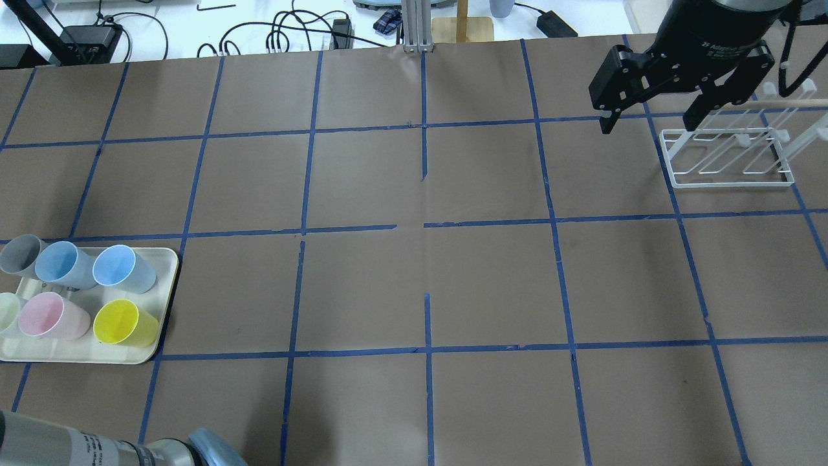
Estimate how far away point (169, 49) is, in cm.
123.0
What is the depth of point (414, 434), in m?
0.73
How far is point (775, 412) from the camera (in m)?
0.72
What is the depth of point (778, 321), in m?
0.77
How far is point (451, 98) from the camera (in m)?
1.01
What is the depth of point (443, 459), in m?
0.71
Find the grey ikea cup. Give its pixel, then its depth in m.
(19, 255), 0.845 m
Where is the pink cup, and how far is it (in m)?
(50, 316), 0.798 m
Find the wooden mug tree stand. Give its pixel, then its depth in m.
(462, 28), 1.141 m
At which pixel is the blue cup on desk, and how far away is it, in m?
(500, 8), 1.176 m
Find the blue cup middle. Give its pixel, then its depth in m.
(60, 261), 0.845 m
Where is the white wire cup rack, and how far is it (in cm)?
(757, 145), 90.1 cm
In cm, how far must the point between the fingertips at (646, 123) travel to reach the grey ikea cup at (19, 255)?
106.7
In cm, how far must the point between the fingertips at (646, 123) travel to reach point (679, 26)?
14.4
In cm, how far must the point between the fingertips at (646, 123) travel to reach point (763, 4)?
18.2
